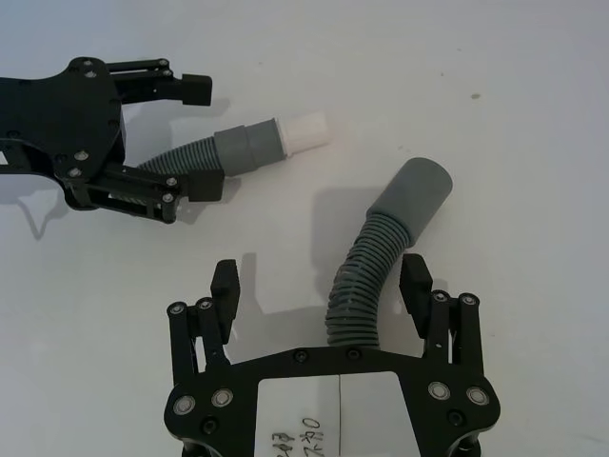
Which has the larger distance to the camera, the surface at [309, 317] or the surface at [277, 40]?
Answer:
surface at [277, 40]
Which has the larger distance to the camera, the surface at [34, 304] or the surface at [147, 434]?
Answer:
surface at [34, 304]
Which has the larger distance to the camera, the surface at [478, 52] or the wider grey socket located at [415, 192]?
Answer:
surface at [478, 52]
Which has the larger distance to the camera, the surface at [273, 332] or the surface at [535, 103]?
Answer:
surface at [535, 103]
